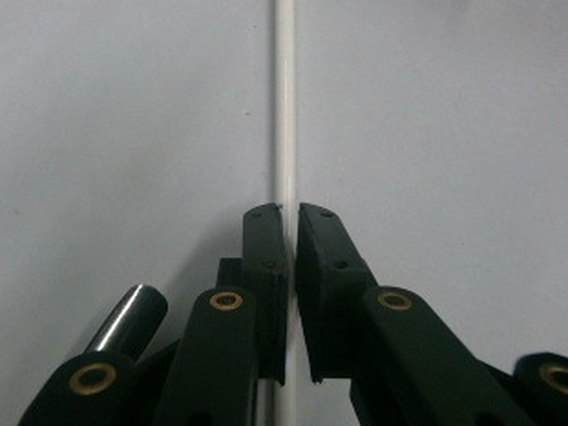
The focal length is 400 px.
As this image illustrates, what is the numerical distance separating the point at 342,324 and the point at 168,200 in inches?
2.49

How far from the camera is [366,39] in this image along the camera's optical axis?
153 millimetres

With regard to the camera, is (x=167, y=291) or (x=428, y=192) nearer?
(x=167, y=291)

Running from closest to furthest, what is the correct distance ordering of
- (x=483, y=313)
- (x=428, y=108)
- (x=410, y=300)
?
(x=410, y=300) < (x=483, y=313) < (x=428, y=108)

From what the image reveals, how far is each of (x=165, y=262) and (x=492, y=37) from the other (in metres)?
0.16

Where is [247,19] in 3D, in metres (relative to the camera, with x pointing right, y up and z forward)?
(-0.013, 0.070, 0.143)

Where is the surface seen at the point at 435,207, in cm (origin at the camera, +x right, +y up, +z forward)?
(4.9, 0.2, 13.3)

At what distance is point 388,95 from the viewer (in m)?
0.15

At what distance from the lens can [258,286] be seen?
2.86 inches

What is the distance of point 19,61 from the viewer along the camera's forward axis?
116mm

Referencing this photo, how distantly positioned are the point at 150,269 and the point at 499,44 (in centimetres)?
16.4

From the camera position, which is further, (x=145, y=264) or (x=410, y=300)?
(x=145, y=264)

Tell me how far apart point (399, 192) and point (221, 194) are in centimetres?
5.8

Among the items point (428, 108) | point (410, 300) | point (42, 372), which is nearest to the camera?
point (410, 300)

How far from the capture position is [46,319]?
0.09 metres

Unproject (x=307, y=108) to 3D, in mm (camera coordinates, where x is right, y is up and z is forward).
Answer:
(8, 35, 135)

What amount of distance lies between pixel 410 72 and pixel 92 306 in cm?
13.5

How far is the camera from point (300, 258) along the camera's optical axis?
94 mm

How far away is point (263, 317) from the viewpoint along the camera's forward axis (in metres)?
0.07

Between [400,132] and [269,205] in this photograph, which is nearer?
[269,205]

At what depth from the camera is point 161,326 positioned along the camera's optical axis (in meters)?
0.09

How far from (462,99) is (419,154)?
34 millimetres

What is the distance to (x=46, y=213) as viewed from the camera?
10.2 centimetres
